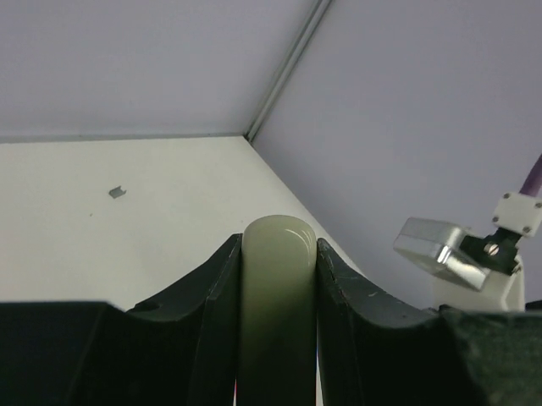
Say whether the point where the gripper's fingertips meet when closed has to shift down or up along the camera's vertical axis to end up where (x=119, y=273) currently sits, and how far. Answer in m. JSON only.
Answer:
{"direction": "down", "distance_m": 0.074}

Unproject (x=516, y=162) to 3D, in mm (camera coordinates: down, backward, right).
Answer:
(-70, -561, 413)

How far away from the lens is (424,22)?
61.1cm

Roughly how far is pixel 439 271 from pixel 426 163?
0.525 metres

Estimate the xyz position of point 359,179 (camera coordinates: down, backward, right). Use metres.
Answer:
(-0.054, -0.747, 0.190)

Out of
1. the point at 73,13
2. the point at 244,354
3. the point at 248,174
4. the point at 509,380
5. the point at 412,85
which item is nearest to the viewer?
the point at 509,380

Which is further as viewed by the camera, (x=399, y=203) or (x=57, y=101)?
(x=399, y=203)

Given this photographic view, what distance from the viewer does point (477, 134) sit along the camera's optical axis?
0.590 metres

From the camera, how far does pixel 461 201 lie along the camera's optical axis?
623 mm

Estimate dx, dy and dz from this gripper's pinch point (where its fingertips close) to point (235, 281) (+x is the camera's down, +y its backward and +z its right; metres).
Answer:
(0.007, 0.036, -0.014)

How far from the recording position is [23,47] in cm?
44.9

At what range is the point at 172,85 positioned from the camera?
65.0 cm

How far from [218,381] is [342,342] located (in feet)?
0.115

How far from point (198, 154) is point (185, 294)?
0.665m

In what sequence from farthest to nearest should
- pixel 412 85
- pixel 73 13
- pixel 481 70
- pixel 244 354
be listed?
pixel 412 85
pixel 481 70
pixel 73 13
pixel 244 354

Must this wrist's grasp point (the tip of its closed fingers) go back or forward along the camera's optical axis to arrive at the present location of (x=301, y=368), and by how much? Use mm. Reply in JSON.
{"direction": "back", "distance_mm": 43}

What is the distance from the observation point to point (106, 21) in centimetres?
48.8

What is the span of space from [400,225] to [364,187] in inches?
4.48

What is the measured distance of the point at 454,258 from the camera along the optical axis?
17.3 cm

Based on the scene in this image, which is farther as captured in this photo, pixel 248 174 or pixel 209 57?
pixel 248 174

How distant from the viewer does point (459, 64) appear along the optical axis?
1.930ft

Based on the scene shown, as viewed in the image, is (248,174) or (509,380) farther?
(248,174)

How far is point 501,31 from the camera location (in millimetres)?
544

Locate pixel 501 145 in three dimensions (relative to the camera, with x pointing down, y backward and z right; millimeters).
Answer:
(-101, -570, 394)

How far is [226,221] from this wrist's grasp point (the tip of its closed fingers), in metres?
0.472

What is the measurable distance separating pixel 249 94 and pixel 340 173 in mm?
295

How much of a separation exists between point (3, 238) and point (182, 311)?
1.483ft
